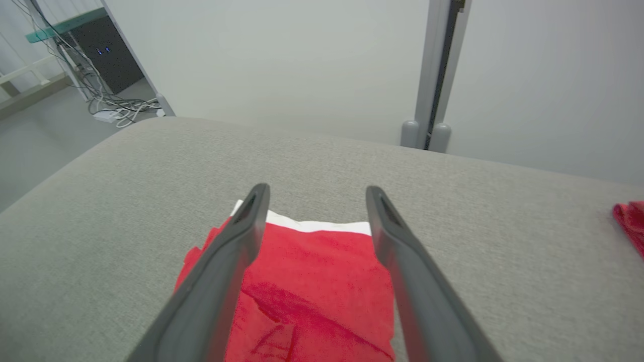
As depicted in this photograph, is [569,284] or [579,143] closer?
[569,284]

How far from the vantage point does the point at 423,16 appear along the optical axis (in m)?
0.44

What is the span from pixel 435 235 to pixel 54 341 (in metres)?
0.37

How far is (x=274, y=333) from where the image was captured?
145mm

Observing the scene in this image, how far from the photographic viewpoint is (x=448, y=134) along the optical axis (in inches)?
22.03

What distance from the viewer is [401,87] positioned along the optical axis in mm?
542

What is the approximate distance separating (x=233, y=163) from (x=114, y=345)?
235 mm

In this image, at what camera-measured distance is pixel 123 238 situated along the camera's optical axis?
0.919ft

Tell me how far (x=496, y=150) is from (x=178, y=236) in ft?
2.07

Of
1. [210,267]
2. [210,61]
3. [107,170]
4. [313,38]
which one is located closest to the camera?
[210,267]

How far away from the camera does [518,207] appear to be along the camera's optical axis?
24.6 centimetres

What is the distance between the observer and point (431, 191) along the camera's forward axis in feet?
0.90

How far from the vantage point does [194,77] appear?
82.3 cm

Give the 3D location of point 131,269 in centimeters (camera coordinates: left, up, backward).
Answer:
(19.6, -9.6, -24.8)

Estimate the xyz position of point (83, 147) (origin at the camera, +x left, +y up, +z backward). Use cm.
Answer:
(130.6, 15.9, -131.3)

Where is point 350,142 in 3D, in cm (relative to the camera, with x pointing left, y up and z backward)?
(-4.7, 5.4, -38.4)

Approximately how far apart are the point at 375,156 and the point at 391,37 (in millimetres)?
295

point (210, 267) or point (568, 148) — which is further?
point (568, 148)

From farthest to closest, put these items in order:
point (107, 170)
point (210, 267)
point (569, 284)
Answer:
1. point (107, 170)
2. point (569, 284)
3. point (210, 267)

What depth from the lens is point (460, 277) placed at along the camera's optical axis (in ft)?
0.65

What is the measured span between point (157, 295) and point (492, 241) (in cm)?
31.1

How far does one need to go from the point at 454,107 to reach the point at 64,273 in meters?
0.68

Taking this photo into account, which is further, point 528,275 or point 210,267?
point 528,275
